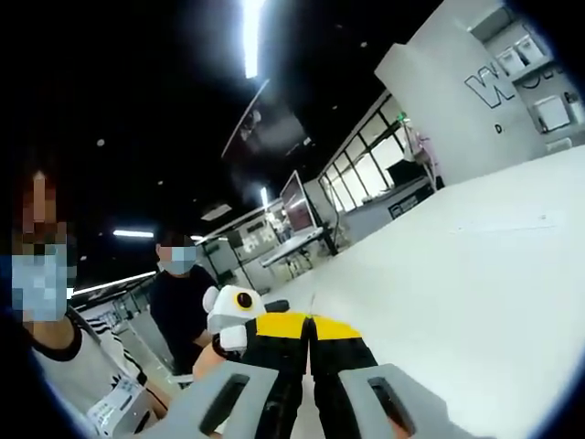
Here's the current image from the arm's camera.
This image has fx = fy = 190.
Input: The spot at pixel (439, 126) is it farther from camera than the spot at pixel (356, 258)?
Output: yes
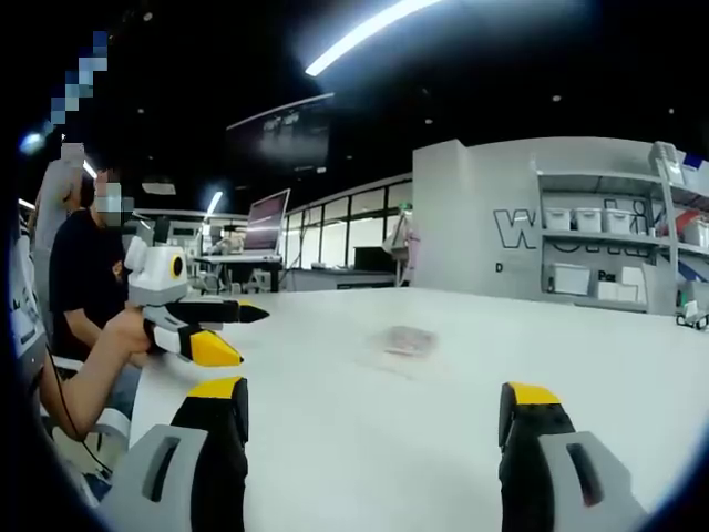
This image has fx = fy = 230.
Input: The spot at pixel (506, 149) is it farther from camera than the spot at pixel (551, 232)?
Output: yes
